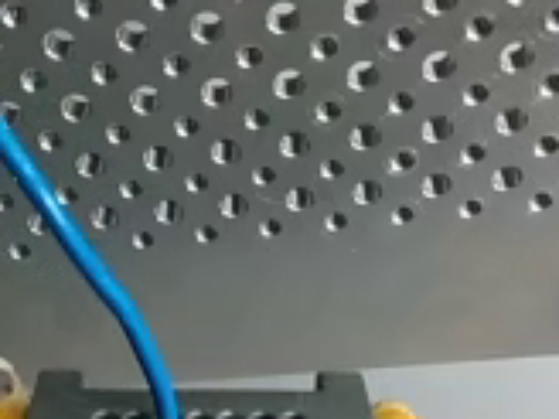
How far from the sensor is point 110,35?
27.5 centimetres

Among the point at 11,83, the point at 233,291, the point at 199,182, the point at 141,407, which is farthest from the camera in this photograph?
the point at 233,291

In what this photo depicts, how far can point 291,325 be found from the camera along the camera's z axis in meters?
0.34

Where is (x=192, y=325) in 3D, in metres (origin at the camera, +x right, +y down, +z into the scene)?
(-0.029, 0.039, 0.342)

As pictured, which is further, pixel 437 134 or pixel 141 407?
pixel 437 134

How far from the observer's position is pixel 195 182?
309mm

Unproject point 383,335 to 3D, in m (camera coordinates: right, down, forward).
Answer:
(0.035, 0.043, 0.348)

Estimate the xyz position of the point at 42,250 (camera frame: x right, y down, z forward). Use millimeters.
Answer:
(-75, 13, 320)

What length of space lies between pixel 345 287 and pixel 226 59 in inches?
3.62

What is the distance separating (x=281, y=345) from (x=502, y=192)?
0.299 ft

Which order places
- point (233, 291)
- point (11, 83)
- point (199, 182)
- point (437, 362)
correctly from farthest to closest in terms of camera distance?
point (437, 362)
point (233, 291)
point (199, 182)
point (11, 83)

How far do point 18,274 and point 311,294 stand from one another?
0.10 metres

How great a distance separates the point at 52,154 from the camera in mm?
297

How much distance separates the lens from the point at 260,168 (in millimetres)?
307

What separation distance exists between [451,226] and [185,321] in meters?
0.09

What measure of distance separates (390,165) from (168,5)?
0.08m

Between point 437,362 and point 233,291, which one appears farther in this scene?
point 437,362

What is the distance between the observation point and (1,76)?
0.28 metres

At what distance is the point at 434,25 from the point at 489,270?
0.09 meters

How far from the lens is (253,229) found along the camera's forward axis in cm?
31.8

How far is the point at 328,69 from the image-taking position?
0.931ft

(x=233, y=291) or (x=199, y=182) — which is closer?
(x=199, y=182)

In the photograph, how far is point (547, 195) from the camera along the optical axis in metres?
0.32
